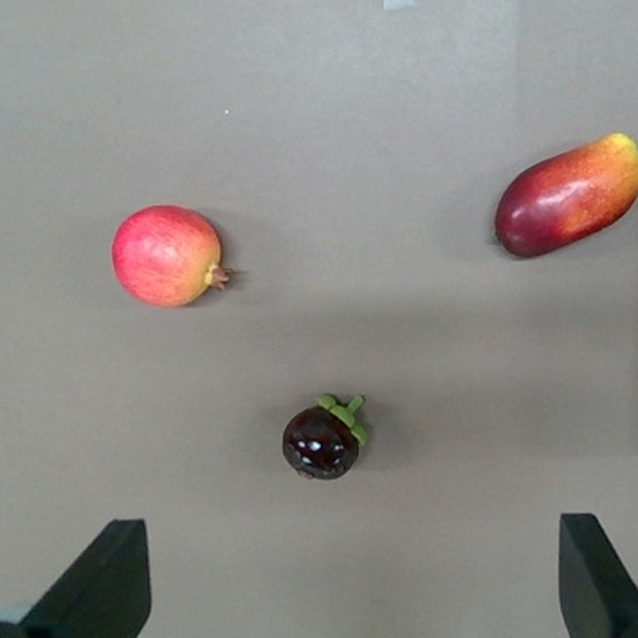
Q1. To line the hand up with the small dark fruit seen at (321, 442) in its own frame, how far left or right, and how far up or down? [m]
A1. 0.052 m to the left, 0.103 m down

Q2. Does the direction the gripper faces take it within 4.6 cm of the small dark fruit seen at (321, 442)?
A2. no

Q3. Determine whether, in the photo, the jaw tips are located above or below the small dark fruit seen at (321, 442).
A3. below

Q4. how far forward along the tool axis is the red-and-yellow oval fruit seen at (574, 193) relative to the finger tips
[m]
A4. 0.337 m

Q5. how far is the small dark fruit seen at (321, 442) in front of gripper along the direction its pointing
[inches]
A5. 14.3 in

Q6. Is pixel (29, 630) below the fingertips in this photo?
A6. yes

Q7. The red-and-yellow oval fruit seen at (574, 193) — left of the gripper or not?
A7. no

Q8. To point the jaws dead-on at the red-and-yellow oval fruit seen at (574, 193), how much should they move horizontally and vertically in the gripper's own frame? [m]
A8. 0.131 m to the right, 0.086 m up

